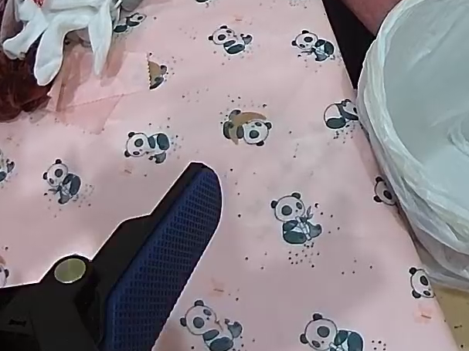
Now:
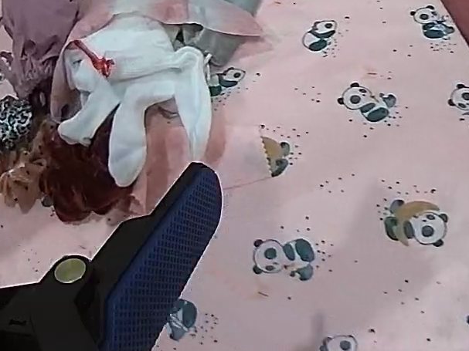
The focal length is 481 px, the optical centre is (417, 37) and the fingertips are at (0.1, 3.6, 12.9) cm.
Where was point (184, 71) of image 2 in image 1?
[97, 8]
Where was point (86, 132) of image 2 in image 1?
[22, 48]
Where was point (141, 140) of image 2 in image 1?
[58, 53]
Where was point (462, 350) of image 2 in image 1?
[263, 227]
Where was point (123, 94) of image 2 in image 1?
[51, 21]
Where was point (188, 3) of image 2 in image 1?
out of view
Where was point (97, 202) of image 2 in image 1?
[23, 99]
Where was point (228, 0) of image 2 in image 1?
out of view
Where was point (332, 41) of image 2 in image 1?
out of view
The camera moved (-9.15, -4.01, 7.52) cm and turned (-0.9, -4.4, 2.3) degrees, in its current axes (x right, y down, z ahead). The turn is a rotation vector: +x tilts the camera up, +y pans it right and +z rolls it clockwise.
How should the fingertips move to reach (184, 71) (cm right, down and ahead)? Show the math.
In image 1: (97, 8)
Lens distortion: too large to triangulate
Depth ≈ 26.8 cm
Right of the camera ≈ -14.2 cm
Down from the camera ≈ 2.1 cm
Offset = (right, down, depth) - fingertips = (-14.2, 2.1, 26.8) - (0.1, 3.6, 12.9) = (-14.3, -1.5, 13.9) cm
Between the fingers? no
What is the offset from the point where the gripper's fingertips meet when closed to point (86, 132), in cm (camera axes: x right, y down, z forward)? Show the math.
In image 1: (22, 48)
Lens distortion: too large to triangulate
Depth ≈ 23.2 cm
Right of the camera ≈ -19.7 cm
Down from the camera ≈ 5.6 cm
Offset = (right, down, depth) - fingertips = (-19.7, 5.6, 23.2) - (0.1, 3.6, 12.9) = (-19.8, 2.0, 10.3) cm
Between the fingers? no
